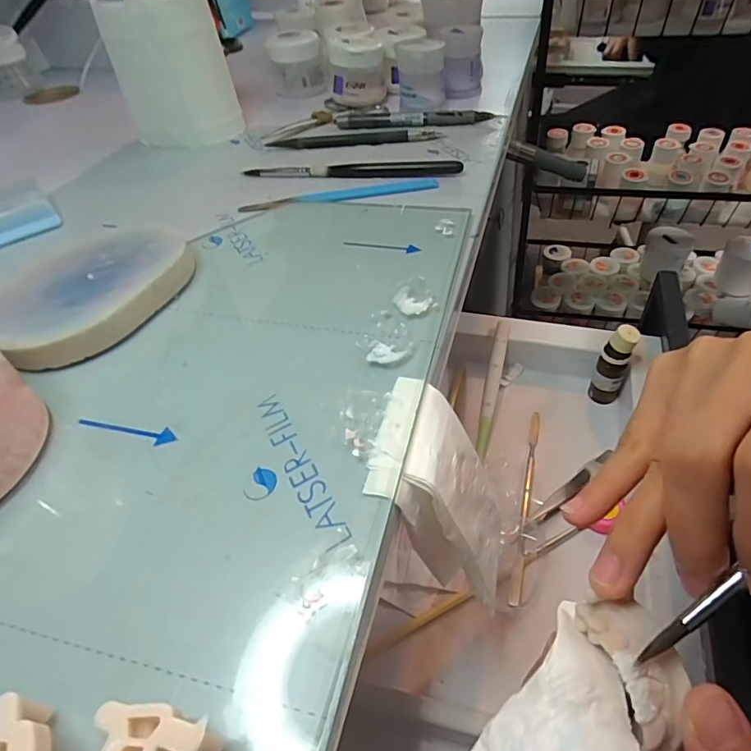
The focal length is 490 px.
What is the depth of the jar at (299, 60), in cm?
48.5
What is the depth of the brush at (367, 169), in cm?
36.2
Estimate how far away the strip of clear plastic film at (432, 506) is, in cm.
22.6
